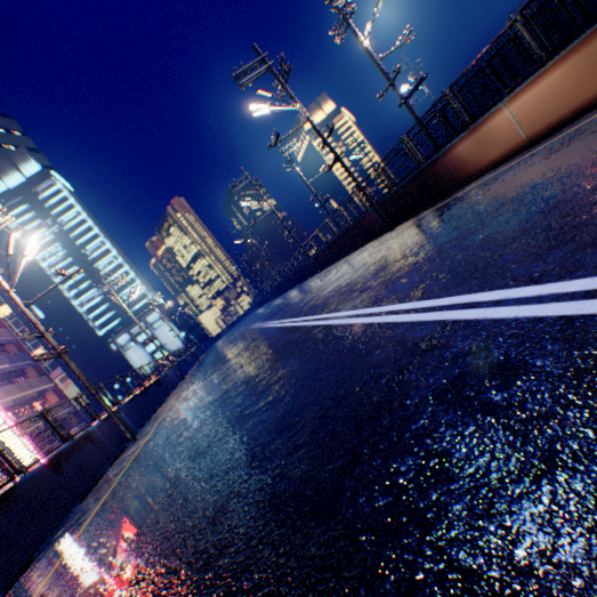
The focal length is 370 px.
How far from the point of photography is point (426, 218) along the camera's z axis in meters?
11.5

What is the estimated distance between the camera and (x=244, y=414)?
532 cm

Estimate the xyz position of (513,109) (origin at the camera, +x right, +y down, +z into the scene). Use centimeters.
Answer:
(527, -465, 932)

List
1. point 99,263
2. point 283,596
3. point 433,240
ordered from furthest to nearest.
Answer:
point 99,263 > point 433,240 > point 283,596

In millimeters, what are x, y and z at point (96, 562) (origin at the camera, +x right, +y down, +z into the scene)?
(-2302, 3005, 3997)

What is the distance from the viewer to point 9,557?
6.20 metres

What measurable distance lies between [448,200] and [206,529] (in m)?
11.6

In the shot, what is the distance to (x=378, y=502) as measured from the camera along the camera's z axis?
1.85 m

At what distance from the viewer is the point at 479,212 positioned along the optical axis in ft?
21.7

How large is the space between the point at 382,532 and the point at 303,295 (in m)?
18.0

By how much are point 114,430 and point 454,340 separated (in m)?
13.7

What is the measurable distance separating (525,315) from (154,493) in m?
4.94

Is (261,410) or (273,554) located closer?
(273,554)

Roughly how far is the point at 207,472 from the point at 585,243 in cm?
425

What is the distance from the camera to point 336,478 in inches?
90.2

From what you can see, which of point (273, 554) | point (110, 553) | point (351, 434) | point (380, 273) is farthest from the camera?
point (380, 273)

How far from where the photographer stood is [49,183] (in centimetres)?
7430

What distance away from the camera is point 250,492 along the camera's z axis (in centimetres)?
293

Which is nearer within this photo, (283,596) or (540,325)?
(283,596)

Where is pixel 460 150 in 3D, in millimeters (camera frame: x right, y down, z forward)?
(4879, -4461, 11343)

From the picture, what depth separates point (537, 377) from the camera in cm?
190

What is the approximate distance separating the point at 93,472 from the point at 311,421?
9820 millimetres

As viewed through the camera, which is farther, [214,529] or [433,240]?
[433,240]
